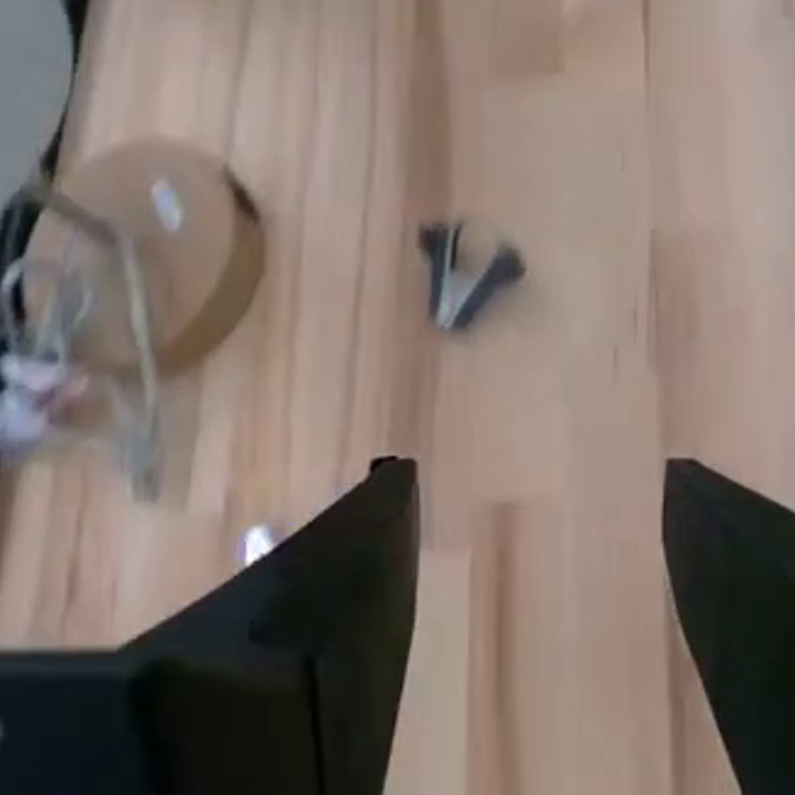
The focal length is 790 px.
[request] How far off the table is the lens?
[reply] 38.9cm
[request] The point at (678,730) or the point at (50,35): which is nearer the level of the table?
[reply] the point at (678,730)
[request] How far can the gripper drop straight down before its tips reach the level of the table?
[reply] 28.0cm
